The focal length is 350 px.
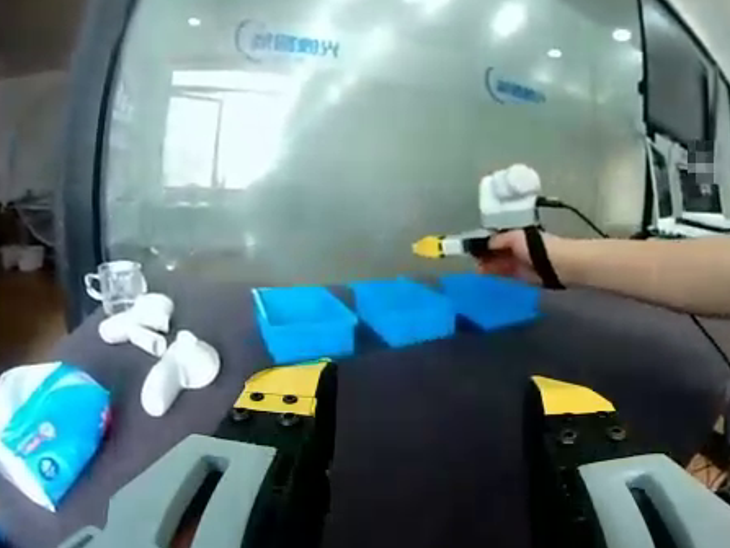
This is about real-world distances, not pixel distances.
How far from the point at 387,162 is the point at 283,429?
74.6cm

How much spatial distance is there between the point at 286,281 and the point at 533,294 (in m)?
0.51

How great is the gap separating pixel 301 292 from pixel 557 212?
86.0 cm

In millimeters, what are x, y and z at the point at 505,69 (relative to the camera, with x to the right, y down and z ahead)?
(380, -573, 790)

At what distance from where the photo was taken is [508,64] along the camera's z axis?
789mm

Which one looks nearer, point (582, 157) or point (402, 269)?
point (402, 269)

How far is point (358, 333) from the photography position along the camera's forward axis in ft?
1.72

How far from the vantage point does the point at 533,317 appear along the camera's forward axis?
21.70 inches

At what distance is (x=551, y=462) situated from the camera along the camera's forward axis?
0.06m

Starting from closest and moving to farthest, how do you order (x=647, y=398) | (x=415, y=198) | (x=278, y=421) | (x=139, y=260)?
(x=278, y=421), (x=647, y=398), (x=139, y=260), (x=415, y=198)

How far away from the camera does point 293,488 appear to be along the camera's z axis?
64mm

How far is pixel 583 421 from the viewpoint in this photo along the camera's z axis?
0.235ft

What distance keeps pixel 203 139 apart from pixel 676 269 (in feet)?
2.64

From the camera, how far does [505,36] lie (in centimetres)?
76.2

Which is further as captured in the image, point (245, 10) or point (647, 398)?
point (245, 10)

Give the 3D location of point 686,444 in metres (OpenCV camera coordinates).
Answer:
(0.280, 0.183, 0.188)

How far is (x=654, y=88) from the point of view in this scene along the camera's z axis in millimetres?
511

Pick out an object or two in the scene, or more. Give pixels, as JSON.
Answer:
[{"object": "glass cup", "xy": [115, 282]}, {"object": "tissue pack", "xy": [43, 428]}, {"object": "frosted glass wall", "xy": [392, 88]}]
